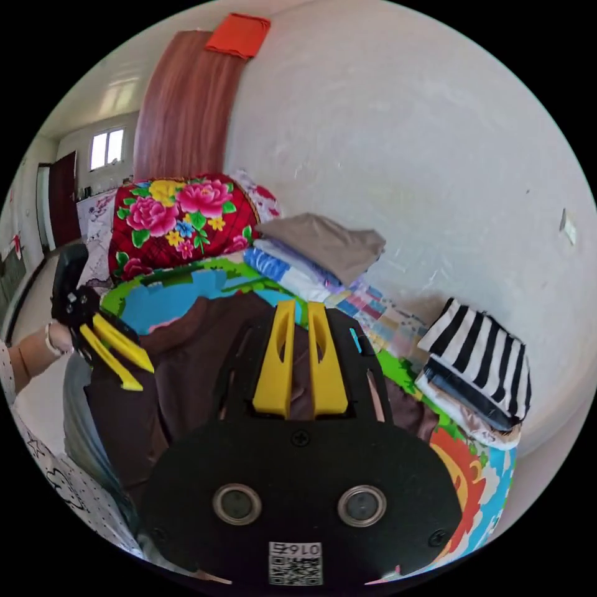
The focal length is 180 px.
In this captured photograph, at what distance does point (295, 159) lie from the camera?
0.860 metres

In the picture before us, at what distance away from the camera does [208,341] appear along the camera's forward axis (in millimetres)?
434

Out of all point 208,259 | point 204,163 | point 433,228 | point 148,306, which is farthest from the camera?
point 204,163

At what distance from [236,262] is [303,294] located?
404 mm

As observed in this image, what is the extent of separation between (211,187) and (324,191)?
0.656 m

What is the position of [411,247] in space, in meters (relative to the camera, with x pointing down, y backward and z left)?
(-0.266, -0.684, -0.503)

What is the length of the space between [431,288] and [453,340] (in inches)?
14.23

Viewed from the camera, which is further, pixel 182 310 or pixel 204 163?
pixel 204 163

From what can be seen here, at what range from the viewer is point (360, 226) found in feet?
2.659

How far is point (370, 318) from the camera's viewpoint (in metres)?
0.708

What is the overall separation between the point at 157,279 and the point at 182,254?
0.531 ft

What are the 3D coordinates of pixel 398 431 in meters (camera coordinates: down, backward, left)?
(0.042, -0.044, -0.033)

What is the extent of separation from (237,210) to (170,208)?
365 mm

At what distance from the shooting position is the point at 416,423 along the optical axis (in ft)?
1.089

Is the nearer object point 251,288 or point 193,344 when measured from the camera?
point 193,344

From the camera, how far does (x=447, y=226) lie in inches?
21.09

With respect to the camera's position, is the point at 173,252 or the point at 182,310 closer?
the point at 182,310

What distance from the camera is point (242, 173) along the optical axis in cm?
104.2

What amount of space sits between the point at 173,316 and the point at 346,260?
64.0cm

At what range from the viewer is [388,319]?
730 mm

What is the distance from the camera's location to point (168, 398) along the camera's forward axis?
0.937 ft

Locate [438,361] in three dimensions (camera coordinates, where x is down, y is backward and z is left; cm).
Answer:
(15.5, -38.1, -38.0)

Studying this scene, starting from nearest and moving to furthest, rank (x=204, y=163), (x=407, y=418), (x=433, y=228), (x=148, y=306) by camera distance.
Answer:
(x=407, y=418) < (x=148, y=306) < (x=433, y=228) < (x=204, y=163)
